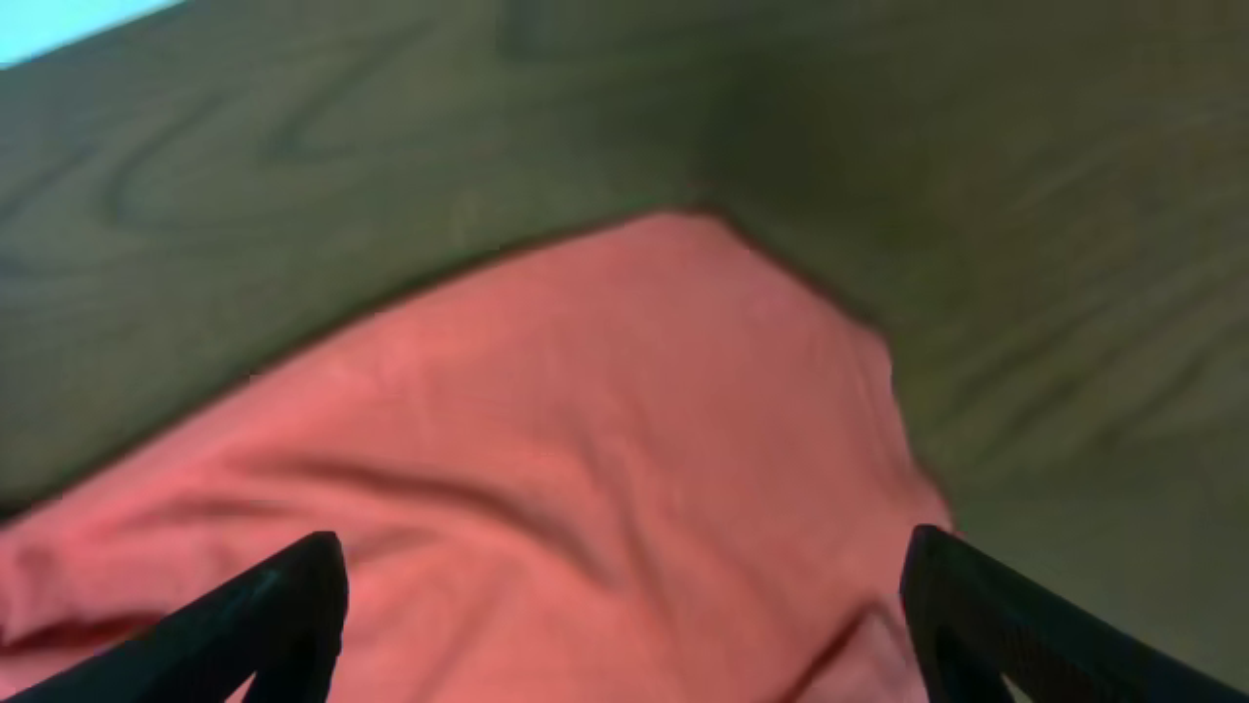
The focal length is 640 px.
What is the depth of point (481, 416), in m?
0.30
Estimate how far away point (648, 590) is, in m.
0.28
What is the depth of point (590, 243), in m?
0.30
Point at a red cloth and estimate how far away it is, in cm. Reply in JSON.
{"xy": [584, 487], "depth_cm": 29.0}
